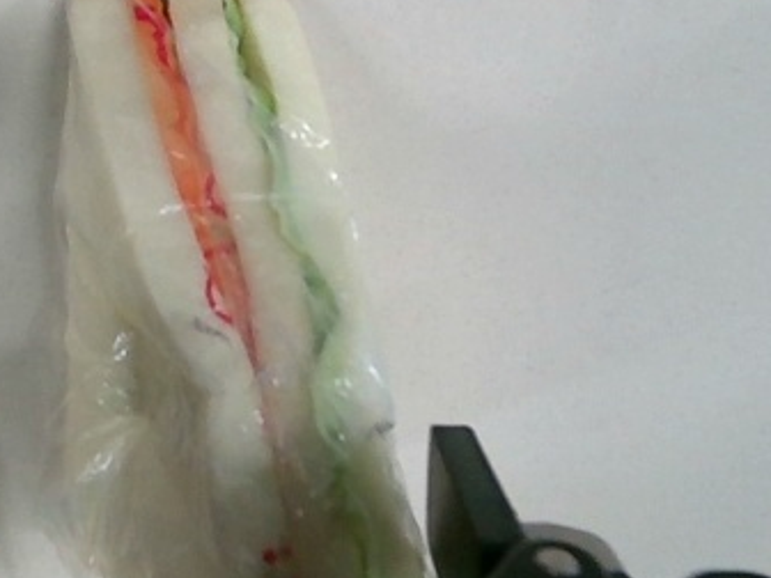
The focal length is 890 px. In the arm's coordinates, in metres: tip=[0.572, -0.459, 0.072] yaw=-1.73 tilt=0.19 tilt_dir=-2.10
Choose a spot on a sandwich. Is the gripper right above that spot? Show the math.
Sandwich: pixel (216, 287)
Going straight down, the gripper lands at: (201, 445)
Gap right in the picture ≈ 0.004 m
Gap up in the picture ≈ 0.029 m
Picture right, in the arm's axes = (cos(yaw), sin(yaw)) = (cos(-1.73), sin(-1.73)) = (-0.159, -0.987)
Picture up, in the arm's axes = (-sin(yaw), cos(yaw)) = (0.987, -0.159)
Move = gap right × picture right + gap up × picture up = 0.004 × (-0.159, -0.987) + 0.029 × (0.987, -0.159) = (0.028, -0.009) m
Target = tip + move = (0.572, -0.459) + (0.028, -0.009) = (0.600, -0.468) m
Distance to move = √(0.028² + (-0.009)²) = 0.029 m
Lined up (within 0.02 m)? 0.029 ≥ 0.02, so no
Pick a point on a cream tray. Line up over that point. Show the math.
Cream tray: pixel (675, 173)
Going straight down, the gripper lands at: (201, 445)
Gap right in the picture ≈ 0.143 m
Gap up in the picture ≈ 0.026 m
Picture right, in the arm's axes = (cos(yaw), sin(yaw)) = (cos(-1.73), sin(-1.73)) = (-0.159, -0.987)
Picture up, in the arm's axes = (-sin(yaw), cos(yaw)) = (0.987, -0.159)
Move = gap right × picture right + gap up × picture up = 0.143 × (-0.159, -0.987) + 0.026 × (0.987, -0.159) = (0.003, -0.145) m
Target = tip + move = (0.572, -0.459) + (0.003, -0.145) = (0.575, -0.604) m
Distance to move = √(0.003² + (-0.145)²) = 0.145 m
Already lined up (within 0.02 m)? 0.145 ≥ 0.02, so no
